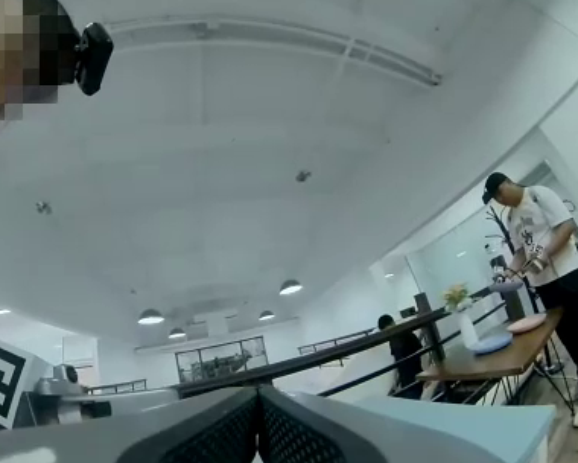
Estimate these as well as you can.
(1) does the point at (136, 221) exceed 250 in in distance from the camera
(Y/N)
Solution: N
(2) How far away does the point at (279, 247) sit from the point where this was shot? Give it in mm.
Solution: 5802 mm or so.
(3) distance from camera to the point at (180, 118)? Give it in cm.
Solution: Roughly 245.9 cm.
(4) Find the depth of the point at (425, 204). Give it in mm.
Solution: Somewhere near 3250 mm.
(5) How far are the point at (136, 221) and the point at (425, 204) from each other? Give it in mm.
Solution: I get 4561 mm.
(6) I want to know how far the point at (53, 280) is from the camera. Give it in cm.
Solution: Maybe 267.8 cm.
